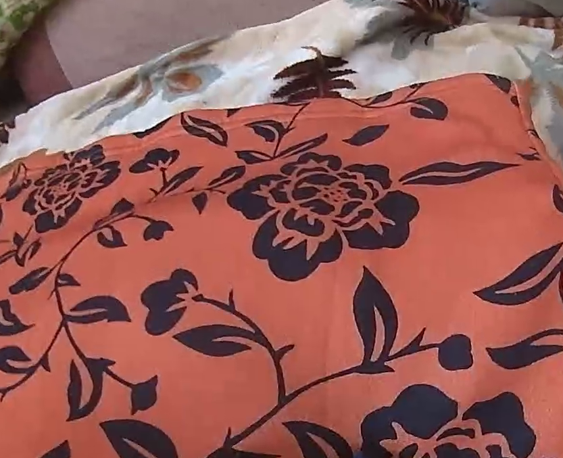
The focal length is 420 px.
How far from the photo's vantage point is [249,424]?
0.119 meters

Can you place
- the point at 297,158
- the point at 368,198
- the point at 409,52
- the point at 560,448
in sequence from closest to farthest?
1. the point at 560,448
2. the point at 368,198
3. the point at 297,158
4. the point at 409,52

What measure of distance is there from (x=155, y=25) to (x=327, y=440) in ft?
1.519

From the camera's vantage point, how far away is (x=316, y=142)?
0.210m

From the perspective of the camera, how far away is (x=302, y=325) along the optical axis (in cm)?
13.7

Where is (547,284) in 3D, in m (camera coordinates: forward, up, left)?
(0.111, -0.012, -0.083)

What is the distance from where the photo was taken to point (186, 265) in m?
0.164

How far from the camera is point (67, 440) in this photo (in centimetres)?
12.2

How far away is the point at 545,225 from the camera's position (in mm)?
125

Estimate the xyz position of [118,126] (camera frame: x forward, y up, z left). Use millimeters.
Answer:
(329, 94, 135)

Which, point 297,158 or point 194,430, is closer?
point 194,430

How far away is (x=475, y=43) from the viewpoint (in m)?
0.295

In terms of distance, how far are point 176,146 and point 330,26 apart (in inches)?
6.33

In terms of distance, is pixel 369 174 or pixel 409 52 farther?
pixel 409 52

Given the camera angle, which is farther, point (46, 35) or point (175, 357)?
point (46, 35)

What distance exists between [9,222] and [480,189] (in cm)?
26.7

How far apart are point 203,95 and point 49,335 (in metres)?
0.221

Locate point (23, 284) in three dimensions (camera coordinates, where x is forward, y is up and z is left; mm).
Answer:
(185, -20, 133)

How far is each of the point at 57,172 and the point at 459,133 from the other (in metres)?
0.246

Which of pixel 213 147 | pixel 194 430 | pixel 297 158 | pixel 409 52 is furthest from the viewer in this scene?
pixel 409 52

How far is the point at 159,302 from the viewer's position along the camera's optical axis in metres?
0.156

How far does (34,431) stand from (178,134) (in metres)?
0.178

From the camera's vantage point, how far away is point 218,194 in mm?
188
